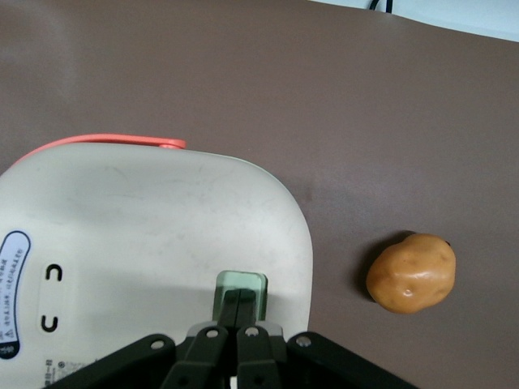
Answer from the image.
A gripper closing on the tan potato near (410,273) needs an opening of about 0.09m.
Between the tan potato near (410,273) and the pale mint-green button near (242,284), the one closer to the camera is the pale mint-green button.
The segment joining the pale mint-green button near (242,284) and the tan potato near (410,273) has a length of 0.20m.
